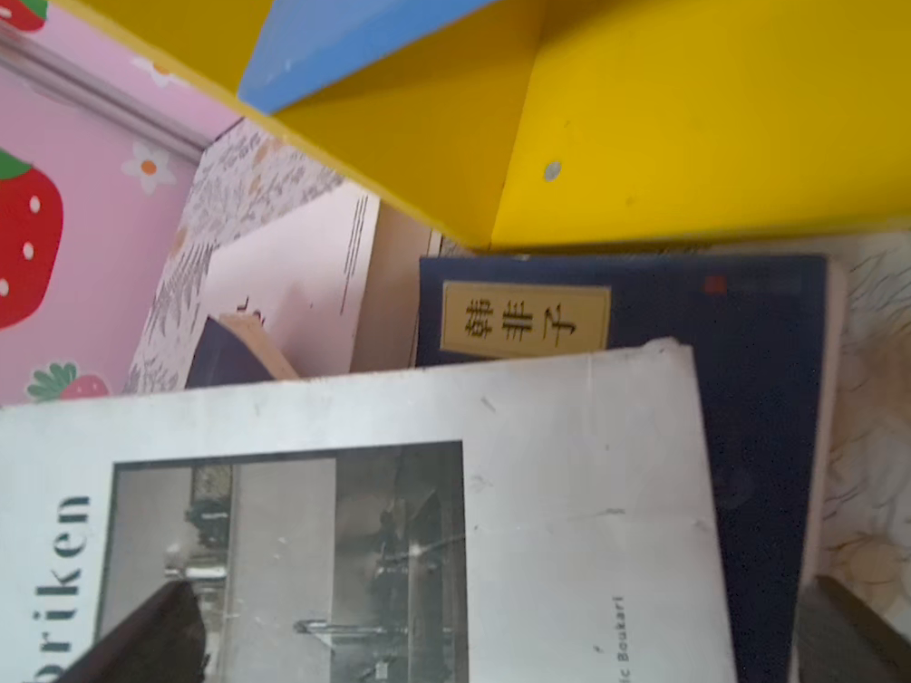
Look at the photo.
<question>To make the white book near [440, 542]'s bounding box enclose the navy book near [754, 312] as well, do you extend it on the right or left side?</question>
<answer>right</answer>
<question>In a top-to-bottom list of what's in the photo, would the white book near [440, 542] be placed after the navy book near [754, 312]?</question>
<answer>yes</answer>
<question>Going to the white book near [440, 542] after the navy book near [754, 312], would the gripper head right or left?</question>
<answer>left</answer>
